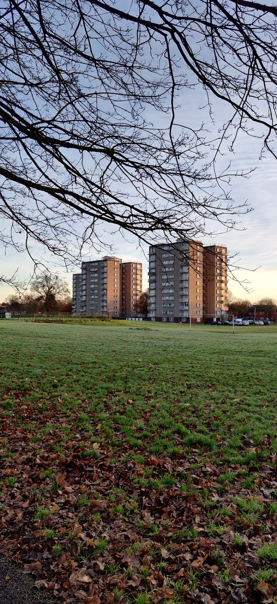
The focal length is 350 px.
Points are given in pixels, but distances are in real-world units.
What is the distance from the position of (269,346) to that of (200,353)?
8.01m

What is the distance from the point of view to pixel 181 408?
27.3ft

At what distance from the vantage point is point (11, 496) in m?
4.60

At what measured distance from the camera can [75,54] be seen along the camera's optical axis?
4719mm

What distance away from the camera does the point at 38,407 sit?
844 cm

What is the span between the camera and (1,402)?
28.5 ft

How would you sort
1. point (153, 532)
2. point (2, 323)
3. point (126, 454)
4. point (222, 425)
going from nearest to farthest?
point (153, 532) < point (126, 454) < point (222, 425) < point (2, 323)

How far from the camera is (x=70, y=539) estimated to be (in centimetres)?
367

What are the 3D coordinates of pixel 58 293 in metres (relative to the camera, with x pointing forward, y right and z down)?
(4.54, -1.05, -0.11)

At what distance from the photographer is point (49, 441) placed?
6.44 m

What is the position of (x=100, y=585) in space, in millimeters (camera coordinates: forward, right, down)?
(3061, -336, 2518)

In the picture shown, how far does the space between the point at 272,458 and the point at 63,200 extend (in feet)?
17.2

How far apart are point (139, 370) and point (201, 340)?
1547cm

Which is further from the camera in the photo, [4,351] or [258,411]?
[4,351]

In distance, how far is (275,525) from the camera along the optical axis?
392 cm

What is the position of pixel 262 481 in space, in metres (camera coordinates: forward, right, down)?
(4.97, 1.78, 2.59)

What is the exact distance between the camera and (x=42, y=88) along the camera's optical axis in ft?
17.4

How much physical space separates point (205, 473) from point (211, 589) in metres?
2.22

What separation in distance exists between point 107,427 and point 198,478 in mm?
2546

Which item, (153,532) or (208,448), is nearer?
(153,532)

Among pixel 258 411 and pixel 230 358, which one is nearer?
pixel 258 411

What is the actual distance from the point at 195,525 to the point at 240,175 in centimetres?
409

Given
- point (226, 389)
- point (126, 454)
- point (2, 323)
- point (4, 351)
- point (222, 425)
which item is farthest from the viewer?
point (2, 323)
